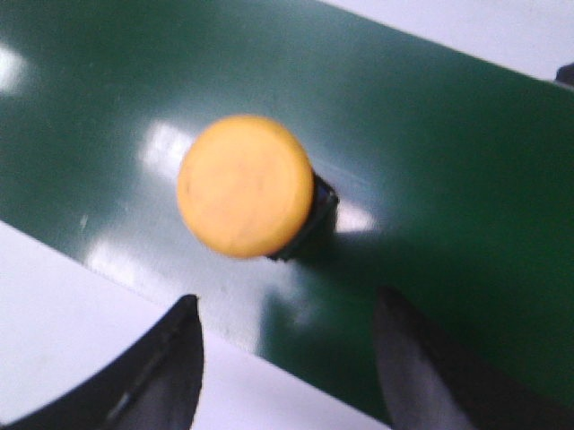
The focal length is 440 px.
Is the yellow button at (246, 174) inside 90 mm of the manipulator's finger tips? Yes.
